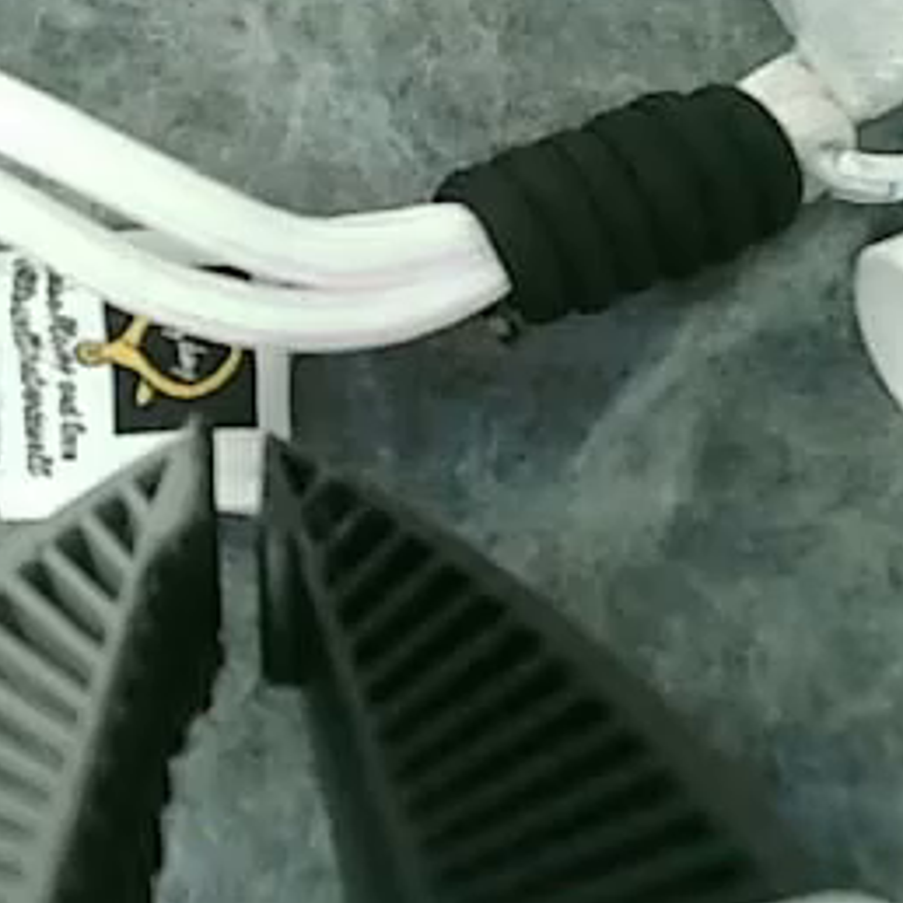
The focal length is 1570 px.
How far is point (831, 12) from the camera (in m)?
0.160
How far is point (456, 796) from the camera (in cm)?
9.4
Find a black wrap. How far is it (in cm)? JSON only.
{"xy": [635, 197], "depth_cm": 15.5}
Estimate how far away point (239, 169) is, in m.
0.176
